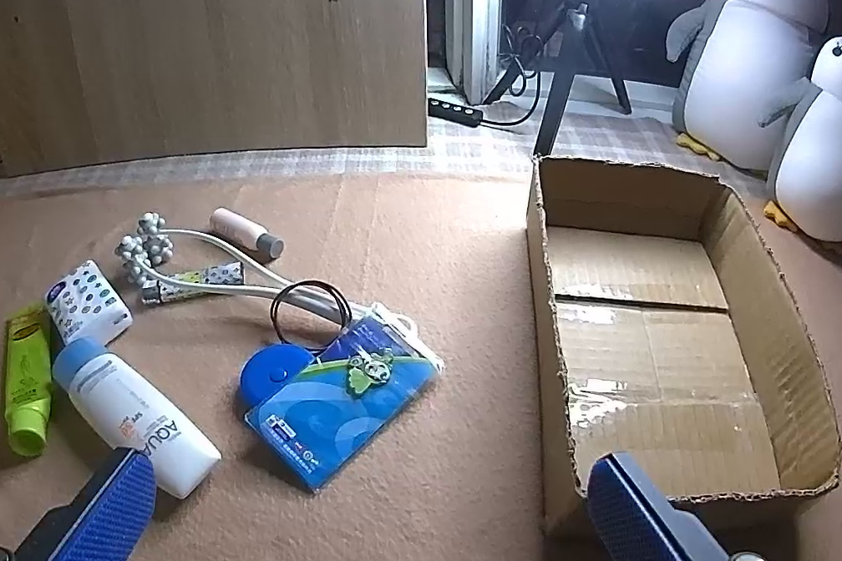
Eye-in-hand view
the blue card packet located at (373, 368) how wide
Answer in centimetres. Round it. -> 6 cm
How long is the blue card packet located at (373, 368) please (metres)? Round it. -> 0.11 m
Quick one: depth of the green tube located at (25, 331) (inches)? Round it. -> 14 in
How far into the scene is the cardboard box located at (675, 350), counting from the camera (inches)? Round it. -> 12 in
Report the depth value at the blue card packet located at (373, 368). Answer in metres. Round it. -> 0.31 m
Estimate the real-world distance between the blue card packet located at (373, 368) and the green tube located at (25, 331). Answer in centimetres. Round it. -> 29 cm
